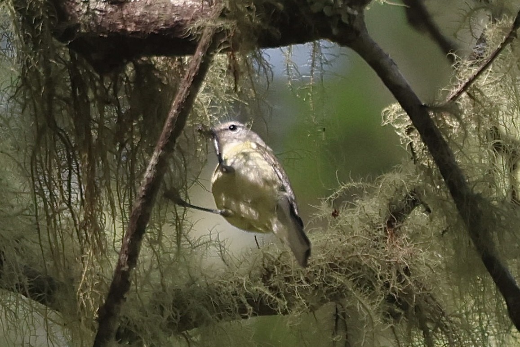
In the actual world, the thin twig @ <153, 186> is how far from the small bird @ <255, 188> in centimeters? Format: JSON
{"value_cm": 10.8}

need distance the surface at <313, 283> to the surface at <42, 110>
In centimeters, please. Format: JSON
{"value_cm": 22.7}

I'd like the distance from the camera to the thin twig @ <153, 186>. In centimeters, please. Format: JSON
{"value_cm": 42.5}

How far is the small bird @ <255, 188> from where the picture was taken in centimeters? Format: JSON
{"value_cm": 51.9}

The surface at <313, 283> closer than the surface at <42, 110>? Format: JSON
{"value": false}

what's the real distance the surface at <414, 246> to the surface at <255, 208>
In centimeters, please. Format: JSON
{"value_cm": 13.2}

